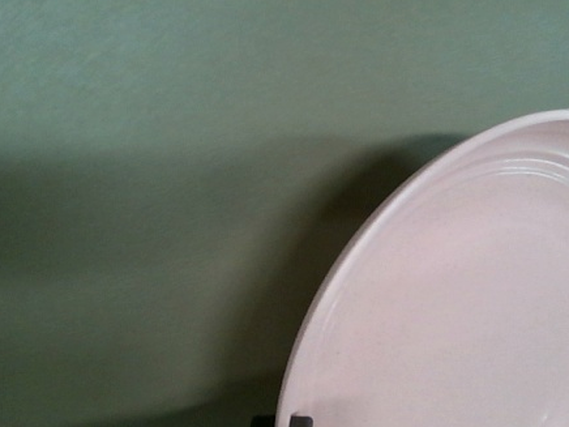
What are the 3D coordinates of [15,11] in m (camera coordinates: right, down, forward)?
(-0.063, -0.047, 0.125)

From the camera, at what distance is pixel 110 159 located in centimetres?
14.0

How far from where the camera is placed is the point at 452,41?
0.19 m

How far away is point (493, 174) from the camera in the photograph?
162 mm

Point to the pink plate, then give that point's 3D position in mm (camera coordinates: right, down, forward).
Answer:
(517, 341), at (92, 50, 191)

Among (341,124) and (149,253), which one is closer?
(149,253)

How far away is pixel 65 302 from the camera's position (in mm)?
139

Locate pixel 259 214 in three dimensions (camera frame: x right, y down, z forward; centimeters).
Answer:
(-0.8, 0.1, 16.3)

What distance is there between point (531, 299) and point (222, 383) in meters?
0.12

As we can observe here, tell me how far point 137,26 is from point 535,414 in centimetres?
20.7

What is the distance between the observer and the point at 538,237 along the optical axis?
182mm

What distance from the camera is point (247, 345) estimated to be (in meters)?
0.17

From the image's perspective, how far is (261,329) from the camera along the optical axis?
0.17m

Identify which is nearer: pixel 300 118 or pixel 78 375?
pixel 78 375

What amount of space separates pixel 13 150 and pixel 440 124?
144mm

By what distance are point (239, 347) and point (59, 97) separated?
0.09 metres

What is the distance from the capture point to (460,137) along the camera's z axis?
0.20 metres

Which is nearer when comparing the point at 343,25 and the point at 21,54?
the point at 21,54
